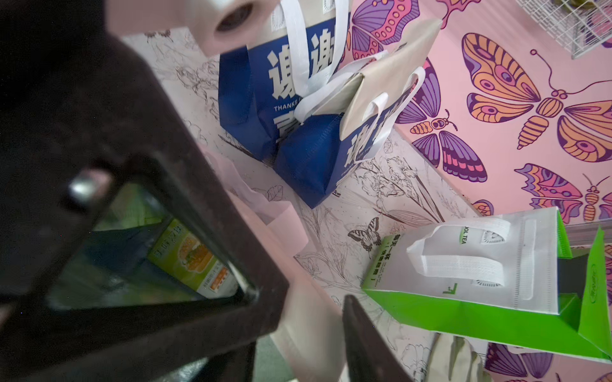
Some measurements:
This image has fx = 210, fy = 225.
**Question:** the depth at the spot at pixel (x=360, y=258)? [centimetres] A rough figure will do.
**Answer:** 44 centimetres

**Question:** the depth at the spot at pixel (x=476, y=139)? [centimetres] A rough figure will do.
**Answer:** 53 centimetres

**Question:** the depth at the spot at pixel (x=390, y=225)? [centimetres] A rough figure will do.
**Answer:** 49 centimetres

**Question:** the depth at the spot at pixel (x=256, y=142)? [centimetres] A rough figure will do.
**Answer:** 38 centimetres

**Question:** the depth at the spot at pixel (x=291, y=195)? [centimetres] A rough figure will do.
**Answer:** 43 centimetres

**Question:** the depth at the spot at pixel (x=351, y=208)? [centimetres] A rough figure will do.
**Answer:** 47 centimetres

